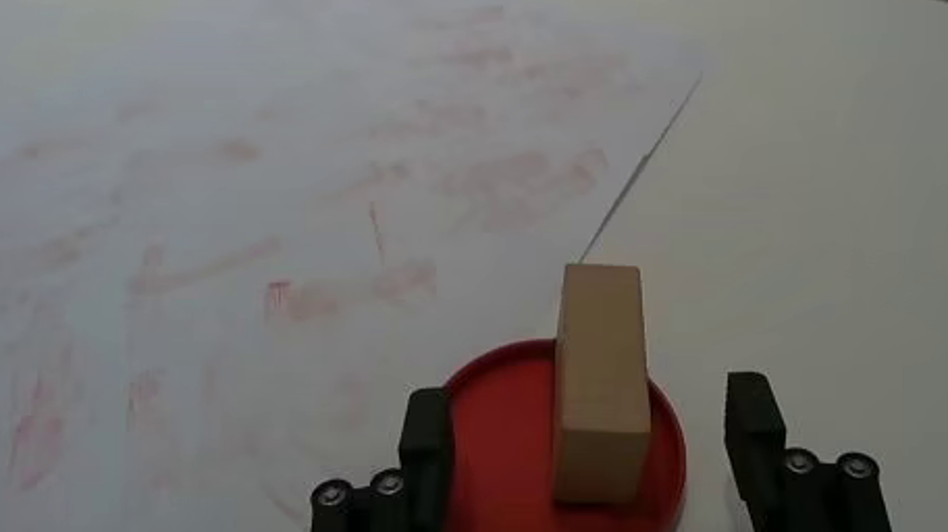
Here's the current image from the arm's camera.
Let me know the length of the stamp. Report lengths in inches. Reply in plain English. Roughly 2.2 inches.
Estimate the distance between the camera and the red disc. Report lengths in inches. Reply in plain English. Around 7.8 inches.
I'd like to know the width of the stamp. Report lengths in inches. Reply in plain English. Approximately 0.8 inches.
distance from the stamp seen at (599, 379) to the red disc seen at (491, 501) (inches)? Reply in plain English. 1.8 inches or so.
